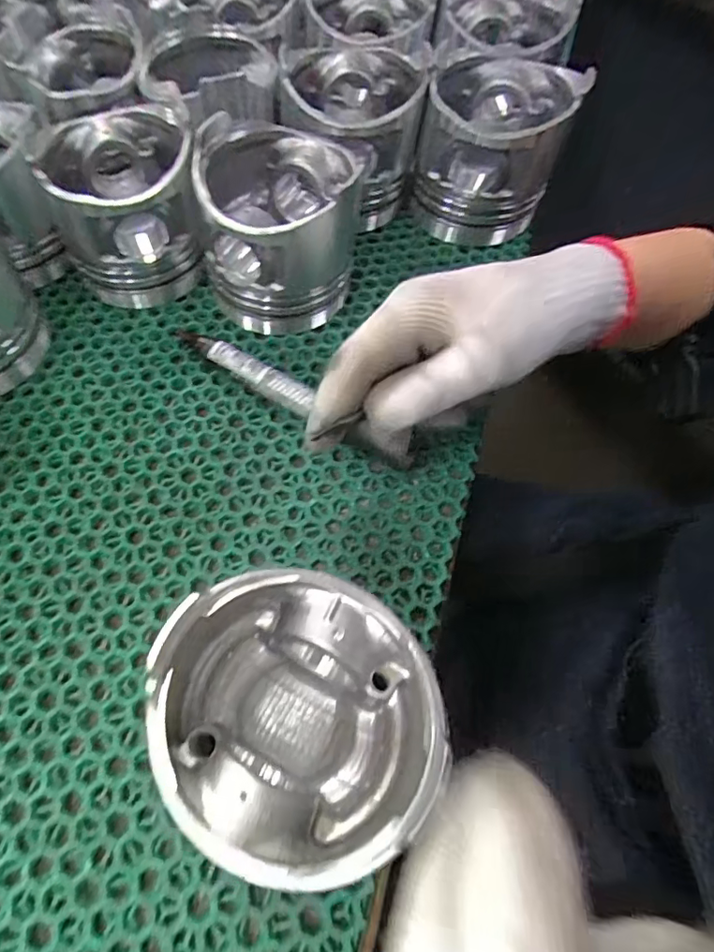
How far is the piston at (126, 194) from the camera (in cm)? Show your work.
Edges: (120, 108), (120, 308)
Real size: about 12.3 cm
Size in pixels = 308 - 108 = 200 px
Focal length: about 530 px
Depth = focal length * real size / size in pixels = 530 * 12.3 / 200 = 32.6 cm
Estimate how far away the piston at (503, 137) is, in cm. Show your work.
Edges: (517, 57), (477, 247)
Real size: about 13.1 cm
Size in pixels = sqrt((517 - 477)^2 + (247 - 57)^2) = 194 px
Depth = focal length * real size / size in pixels = 530 * 13.1 / 194 = 35.8 cm
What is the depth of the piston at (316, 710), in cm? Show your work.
Edges: (297, 568), (297, 893)
Real size: about 12.0 cm
Size in pixels = 893 - 568 = 325 px
Depth = focal length * real size / size in pixels = 530 * 12.0 / 325 = 19.6 cm
